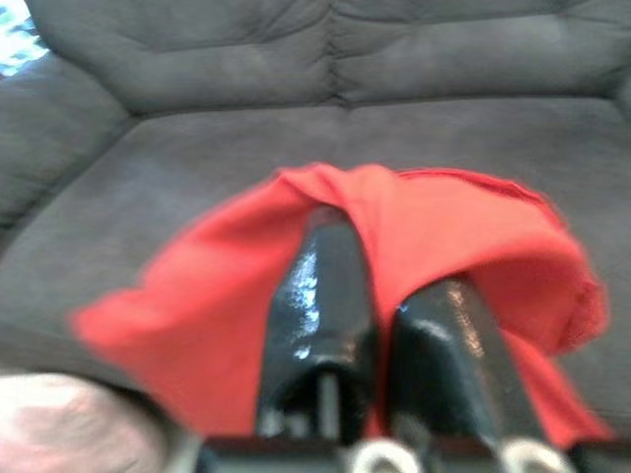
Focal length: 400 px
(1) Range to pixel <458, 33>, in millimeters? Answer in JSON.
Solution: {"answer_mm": 643}
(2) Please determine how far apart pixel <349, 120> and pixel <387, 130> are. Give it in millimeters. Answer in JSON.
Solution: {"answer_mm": 102}
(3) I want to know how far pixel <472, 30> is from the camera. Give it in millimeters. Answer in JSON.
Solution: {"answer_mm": 636}
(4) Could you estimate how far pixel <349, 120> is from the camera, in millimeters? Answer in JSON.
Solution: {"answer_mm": 712}
